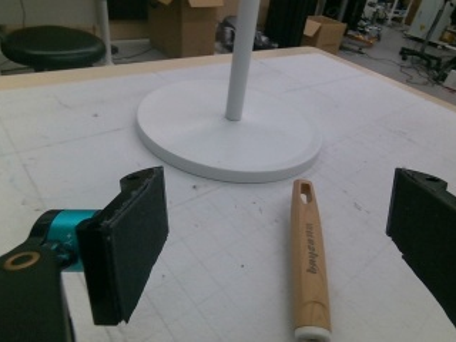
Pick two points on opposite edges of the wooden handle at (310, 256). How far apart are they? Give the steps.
Actual size: about 2.0 cm
Endpoints: (292, 257), (323, 256)
Apparent size = sqrt((323 - 292)^2 + (257 - 256)^2) = 31 px
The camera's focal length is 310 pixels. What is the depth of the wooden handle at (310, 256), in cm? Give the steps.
Depth = focal length * actual size / apparent size = 310 * 2.0 / 31 = 20.0 cm
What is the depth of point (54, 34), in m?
1.11
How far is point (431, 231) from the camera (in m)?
0.08
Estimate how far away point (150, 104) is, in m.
0.35
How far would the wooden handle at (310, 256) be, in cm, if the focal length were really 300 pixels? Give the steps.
Depth = focal length * actual size / apparent size = 300 * 2.0 / 31 = 19.4 cm
